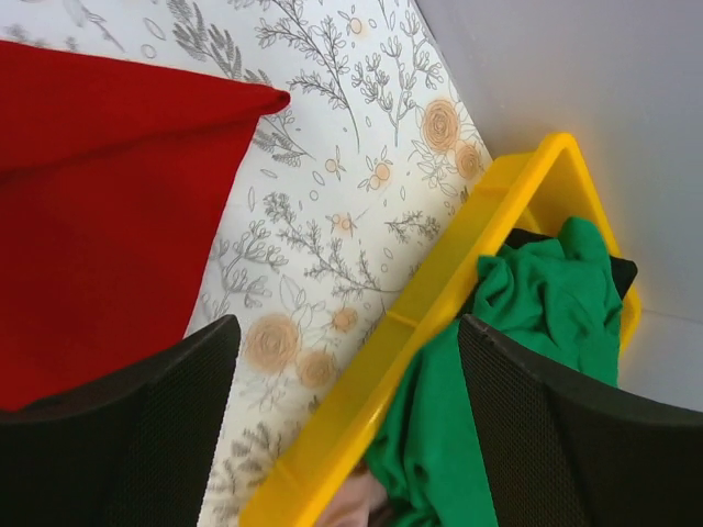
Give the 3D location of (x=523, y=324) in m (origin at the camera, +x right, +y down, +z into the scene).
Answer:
(0.115, 0.037, 0.287)

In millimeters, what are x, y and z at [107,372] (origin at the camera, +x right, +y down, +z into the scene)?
(-128, 55, 224)

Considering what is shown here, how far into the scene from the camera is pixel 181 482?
0.324 ft

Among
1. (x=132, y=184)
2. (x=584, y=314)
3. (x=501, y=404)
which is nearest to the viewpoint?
(x=501, y=404)

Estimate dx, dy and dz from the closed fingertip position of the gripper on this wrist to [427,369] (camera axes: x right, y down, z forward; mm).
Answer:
(45, 39, 101)

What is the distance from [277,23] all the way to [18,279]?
0.618 feet

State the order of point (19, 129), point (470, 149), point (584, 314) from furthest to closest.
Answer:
point (470, 149), point (584, 314), point (19, 129)

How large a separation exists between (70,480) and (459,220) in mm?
314

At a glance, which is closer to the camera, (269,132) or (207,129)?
(207,129)

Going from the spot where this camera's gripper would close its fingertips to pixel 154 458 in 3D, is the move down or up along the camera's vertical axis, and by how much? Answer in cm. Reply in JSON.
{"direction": "down", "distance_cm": 1.9}

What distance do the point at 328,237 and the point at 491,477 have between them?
196 millimetres

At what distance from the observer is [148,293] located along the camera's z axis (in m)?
0.229

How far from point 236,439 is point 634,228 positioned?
0.359 m

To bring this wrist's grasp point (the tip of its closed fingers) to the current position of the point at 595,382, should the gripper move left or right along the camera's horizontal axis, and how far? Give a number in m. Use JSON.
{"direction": "right", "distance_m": 0.050}

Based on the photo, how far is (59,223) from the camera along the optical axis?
20.1cm

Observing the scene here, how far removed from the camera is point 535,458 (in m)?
0.087

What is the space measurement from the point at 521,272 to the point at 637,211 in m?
0.149

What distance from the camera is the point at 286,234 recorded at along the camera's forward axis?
0.269m

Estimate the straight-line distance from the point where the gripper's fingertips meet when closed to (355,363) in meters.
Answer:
0.163

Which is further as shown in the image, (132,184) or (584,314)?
(584,314)

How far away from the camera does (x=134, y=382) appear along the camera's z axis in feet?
0.285

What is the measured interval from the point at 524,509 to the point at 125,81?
9.17 inches

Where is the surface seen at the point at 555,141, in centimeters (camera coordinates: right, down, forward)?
(14.9, -9.3, 31.4)

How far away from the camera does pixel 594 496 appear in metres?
0.066

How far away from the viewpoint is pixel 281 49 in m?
0.248

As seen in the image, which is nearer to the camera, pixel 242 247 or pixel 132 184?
pixel 132 184

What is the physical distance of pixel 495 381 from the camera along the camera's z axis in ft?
0.363
